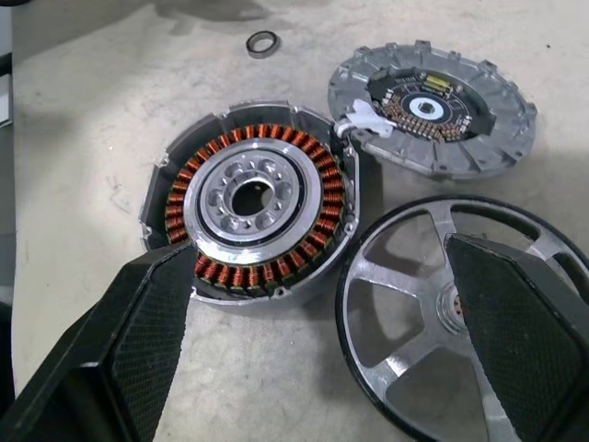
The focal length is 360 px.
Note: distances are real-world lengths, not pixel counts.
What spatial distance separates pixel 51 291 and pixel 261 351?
0.102 metres

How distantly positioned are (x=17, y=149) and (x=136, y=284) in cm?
20.1

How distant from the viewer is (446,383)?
12.1 centimetres

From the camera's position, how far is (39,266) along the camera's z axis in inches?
6.69

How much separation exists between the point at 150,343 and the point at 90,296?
0.108m

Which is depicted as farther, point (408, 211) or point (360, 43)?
point (360, 43)

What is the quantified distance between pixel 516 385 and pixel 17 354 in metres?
0.186

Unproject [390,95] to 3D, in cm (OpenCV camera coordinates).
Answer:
(4.4, -5.6, 16.5)

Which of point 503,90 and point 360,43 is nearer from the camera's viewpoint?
point 503,90

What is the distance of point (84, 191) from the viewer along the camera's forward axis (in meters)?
0.185

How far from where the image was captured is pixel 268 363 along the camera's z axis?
0.444 ft

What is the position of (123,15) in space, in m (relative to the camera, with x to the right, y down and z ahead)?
(-0.121, -0.144, 0.254)

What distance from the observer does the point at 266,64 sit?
20.6 centimetres

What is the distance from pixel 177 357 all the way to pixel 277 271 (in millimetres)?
52

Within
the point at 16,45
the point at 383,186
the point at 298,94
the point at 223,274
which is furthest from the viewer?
the point at 16,45

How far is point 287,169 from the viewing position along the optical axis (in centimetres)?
14.3

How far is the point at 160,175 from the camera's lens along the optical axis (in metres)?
0.149

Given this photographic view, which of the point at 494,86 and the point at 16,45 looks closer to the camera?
the point at 494,86

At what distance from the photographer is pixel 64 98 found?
0.222 m

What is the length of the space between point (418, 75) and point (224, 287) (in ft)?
0.448

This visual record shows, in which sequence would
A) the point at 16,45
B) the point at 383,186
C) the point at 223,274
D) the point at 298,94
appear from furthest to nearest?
the point at 16,45, the point at 298,94, the point at 383,186, the point at 223,274

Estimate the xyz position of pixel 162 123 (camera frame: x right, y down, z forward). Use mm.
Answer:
(-71, -52, 197)

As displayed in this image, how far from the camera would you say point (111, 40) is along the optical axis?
242mm
